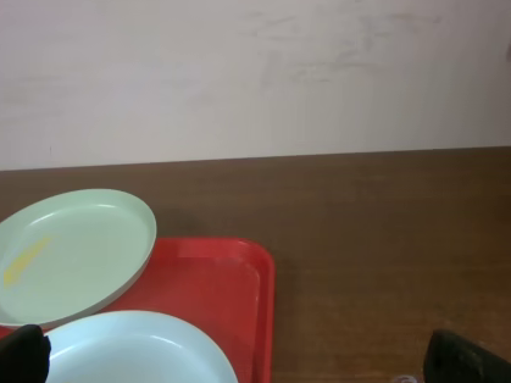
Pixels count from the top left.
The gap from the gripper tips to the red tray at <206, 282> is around 282 mm.
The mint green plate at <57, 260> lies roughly 357 mm from the fingertips.
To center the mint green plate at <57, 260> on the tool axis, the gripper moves 182 mm to the left and 150 mm down.
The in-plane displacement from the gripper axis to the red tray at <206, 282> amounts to 28 mm to the left and 152 mm down.
